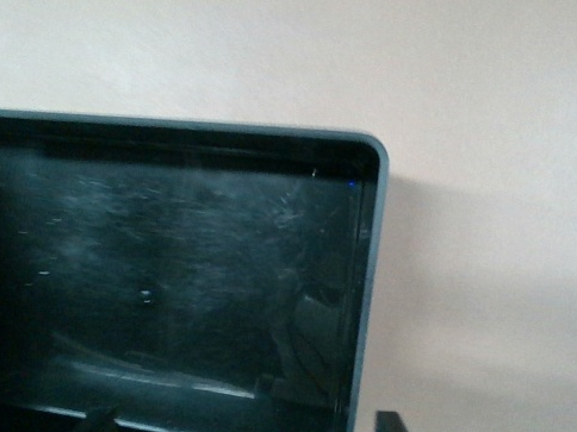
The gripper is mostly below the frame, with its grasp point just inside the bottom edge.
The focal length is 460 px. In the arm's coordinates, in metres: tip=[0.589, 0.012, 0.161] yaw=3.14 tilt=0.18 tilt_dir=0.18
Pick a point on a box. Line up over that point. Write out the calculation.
Box: pixel (171, 273)
Spot straight below the gripper: (302, 312)
Offset right in the picture ≈ -0.092 m
Offset up in the picture ≈ 0.025 m
Picture right, in the arm's axes = (cos(yaw), sin(yaw)) = (cos(3.14), sin(3.14)) = (-1.000, 0.002)
Picture up, in the arm's axes = (-sin(yaw), cos(yaw)) = (-0.002, -1.000)
Move = offset right × picture right + offset up × picture up = -0.092 × (-1.000, 0.002) + 0.025 × (-0.002, -1.000) = (0.092, -0.025) m
New position = tip + move = (0.589, 0.012) + (0.092, -0.025) = (0.681, -0.013) m
Distance to move = √(0.092² + (-0.025)²) = 0.095 m
Already lined up (within 0.02 m)? 0.095 ≥ 0.02, so no
